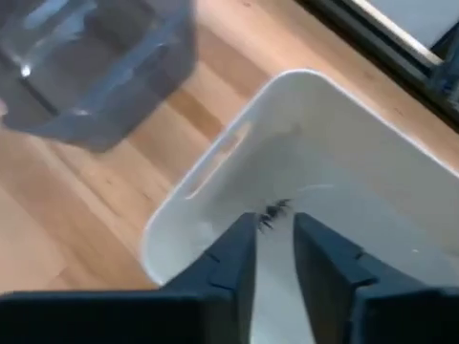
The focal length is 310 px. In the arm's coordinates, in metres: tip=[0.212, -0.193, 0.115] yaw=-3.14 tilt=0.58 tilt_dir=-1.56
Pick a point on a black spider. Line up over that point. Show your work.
Black spider: pixel (273, 212)
Spot straight below the gripper: (263, 233)
Gap right in the image: about 0.008 m
Gap up in the image: about 0.015 m
Image right, in the arm's axes = (cos(yaw), sin(yaw)) = (cos(-3.14), sin(-3.14)) = (-1.000, -0.002)
Image up, in the arm's axes = (-sin(yaw), cos(yaw)) = (0.002, -1.000)
Move = gap right * image right + gap up * image up = 0.008 * (-1.000, -0.002) + 0.015 * (0.002, -1.000) = (-0.008, -0.015) m
Goal = tip + move = (0.212, -0.193) + (-0.008, -0.015) = (0.204, -0.208) m
Distance to move = sqrt((-0.008)^2 + (-0.015)^2) = 0.017 m
Lined up to begin with (within 0.02 m)? 0.017 < 0.02, so yes
